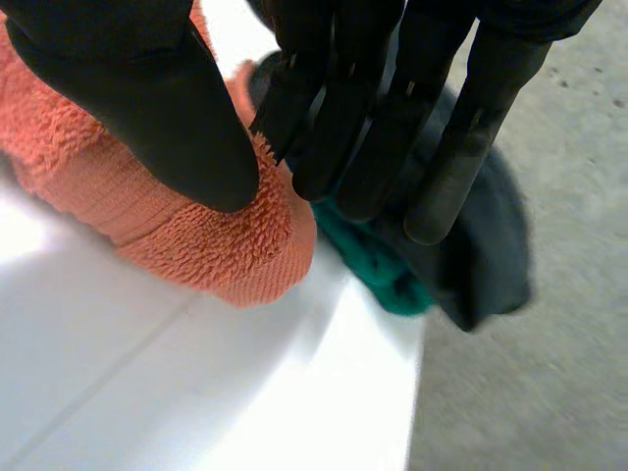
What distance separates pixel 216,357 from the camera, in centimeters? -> 14.8 centimeters
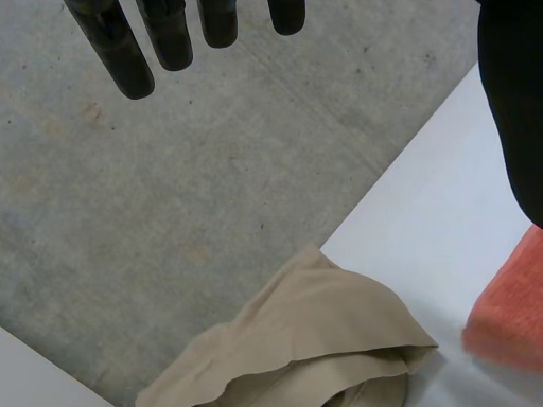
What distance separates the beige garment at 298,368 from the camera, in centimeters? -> 29.1 centimeters
